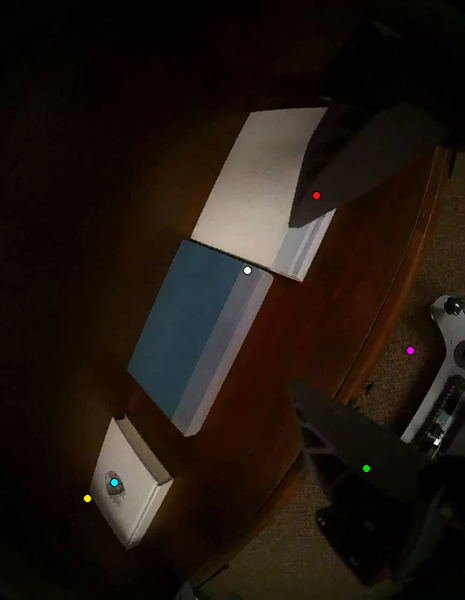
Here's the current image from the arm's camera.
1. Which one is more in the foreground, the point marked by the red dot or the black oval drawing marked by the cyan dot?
point marked by the red dot
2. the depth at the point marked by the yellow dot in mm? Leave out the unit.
398
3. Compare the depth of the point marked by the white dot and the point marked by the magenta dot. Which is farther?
point marked by the magenta dot
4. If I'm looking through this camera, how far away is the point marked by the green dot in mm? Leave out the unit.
56
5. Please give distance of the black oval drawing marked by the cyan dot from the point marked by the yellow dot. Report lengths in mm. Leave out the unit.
138
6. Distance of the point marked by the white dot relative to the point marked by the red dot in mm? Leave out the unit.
194
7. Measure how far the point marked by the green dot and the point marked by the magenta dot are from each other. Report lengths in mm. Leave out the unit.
960
